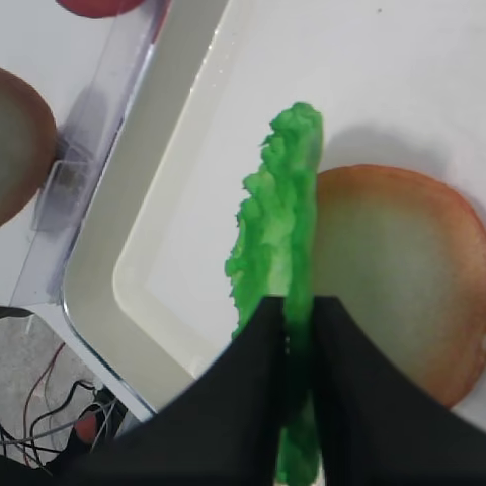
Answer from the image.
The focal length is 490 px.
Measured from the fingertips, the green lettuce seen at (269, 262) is 2.0 cm away.
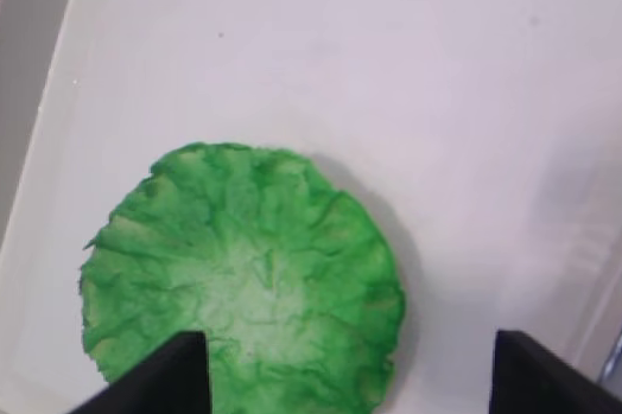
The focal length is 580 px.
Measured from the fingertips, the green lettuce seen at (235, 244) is 10.0 cm away.
